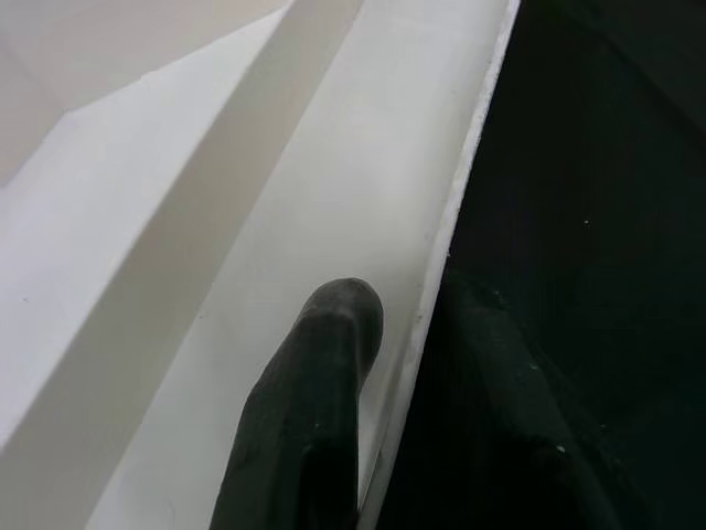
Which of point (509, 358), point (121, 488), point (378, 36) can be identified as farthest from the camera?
point (378, 36)

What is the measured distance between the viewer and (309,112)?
0.20 metres

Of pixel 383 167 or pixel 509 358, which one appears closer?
pixel 509 358

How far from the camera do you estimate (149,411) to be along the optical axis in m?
0.14

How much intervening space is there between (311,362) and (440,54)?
0.544 feet

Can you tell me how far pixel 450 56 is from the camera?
0.18m

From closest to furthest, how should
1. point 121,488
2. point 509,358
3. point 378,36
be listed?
point 509,358
point 121,488
point 378,36

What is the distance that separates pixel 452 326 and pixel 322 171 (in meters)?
0.11

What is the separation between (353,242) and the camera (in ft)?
0.49

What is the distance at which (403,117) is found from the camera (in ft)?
0.58

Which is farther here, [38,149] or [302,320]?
[38,149]

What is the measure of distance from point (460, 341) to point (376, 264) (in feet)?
0.23

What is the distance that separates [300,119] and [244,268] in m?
0.08

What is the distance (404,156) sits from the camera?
0.536 feet

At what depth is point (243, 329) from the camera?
141 millimetres

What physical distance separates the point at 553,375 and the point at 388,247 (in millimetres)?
82

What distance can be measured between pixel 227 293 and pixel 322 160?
62 mm

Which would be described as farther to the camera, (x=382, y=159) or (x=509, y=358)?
(x=382, y=159)

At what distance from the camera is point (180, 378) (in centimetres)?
13.8

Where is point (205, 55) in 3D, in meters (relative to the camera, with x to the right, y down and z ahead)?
(-0.080, -0.110, 0.233)

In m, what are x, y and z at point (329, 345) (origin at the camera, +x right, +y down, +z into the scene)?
(-0.005, 0.012, 0.069)

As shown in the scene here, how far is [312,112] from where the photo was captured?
0.20 m

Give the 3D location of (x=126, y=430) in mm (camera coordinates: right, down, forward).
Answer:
(-69, 49, 133)
